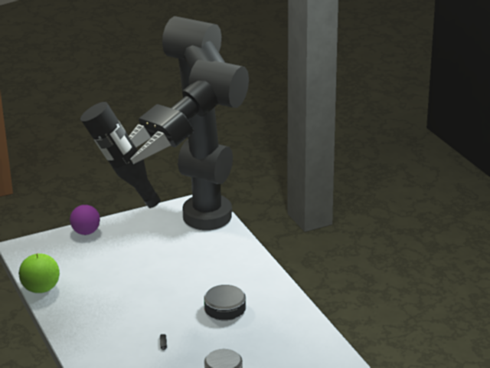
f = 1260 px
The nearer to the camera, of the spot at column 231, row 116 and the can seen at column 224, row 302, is the can seen at column 224, row 302.
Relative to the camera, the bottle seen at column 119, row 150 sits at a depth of 2.41 meters.
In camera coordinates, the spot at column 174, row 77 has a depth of 5.11 meters.
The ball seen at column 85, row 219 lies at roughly 2.75 meters from the camera.
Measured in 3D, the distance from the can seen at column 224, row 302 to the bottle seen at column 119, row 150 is 0.37 meters.
